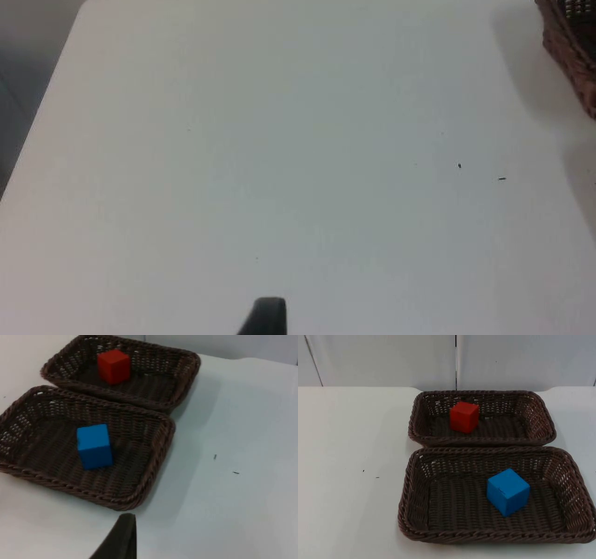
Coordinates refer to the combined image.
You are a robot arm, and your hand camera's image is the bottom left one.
The camera depth at the spot at pixel 202,480 is 47 centimetres.
The camera's distance to the spot at pixel 25,371 comes out to 69 centimetres.
The estimated depth of the blue cube @ 94,447 from the camera is 44 centimetres.
The red cube @ 112,366 is at a depth of 58 centimetres.
Looking through the camera, the spot at pixel 248,519 is about 42 centimetres away.
The direct distance between the blue cube @ 94,447 and the red cube @ 112,366 works out to 22 centimetres.
In this image, the depth of the spot at pixel 81,490 is roughly 39 centimetres.
